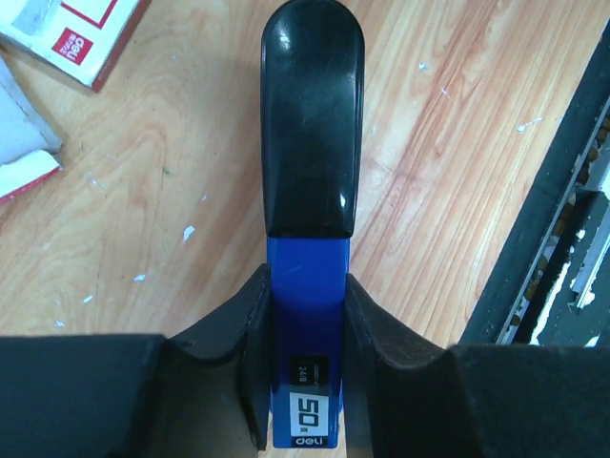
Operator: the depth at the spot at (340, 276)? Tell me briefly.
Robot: I'd estimate 11.2 cm.
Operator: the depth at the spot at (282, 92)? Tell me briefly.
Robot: I'd estimate 9.7 cm.
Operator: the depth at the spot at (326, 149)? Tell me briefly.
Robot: I'd estimate 10.1 cm.
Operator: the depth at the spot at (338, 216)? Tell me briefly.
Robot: I'd estimate 10.6 cm.
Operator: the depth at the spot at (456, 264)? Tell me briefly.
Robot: I'd estimate 17.9 cm.
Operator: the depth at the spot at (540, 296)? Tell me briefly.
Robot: I'd estimate 19.7 cm.
